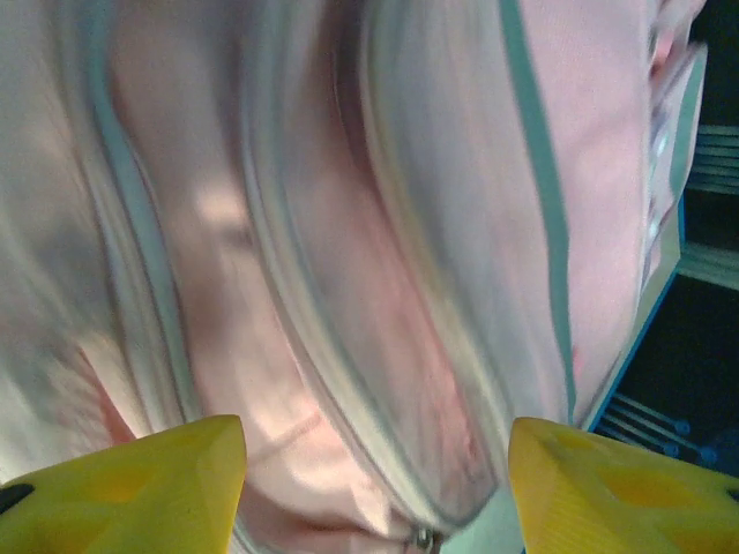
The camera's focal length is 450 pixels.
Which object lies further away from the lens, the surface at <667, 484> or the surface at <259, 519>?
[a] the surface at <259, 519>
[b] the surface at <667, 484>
a
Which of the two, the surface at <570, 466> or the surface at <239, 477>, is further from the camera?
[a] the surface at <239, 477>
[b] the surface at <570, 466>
a
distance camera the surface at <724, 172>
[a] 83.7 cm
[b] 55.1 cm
b
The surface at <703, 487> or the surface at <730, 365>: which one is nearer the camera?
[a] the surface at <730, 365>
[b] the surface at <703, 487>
b
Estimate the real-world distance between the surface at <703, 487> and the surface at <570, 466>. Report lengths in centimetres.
1.7 cm
